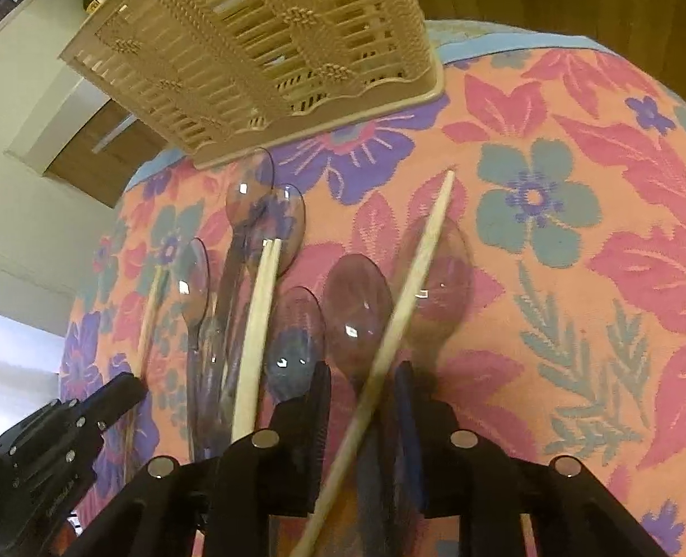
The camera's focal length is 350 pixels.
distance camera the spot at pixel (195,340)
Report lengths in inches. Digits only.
7.3
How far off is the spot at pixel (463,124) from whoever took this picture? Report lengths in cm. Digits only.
16.0
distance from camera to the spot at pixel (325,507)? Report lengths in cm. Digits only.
12.6
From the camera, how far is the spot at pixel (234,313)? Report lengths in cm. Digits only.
17.8
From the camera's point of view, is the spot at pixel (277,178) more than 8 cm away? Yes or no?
Yes.
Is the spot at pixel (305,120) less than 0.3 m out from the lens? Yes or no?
Yes.
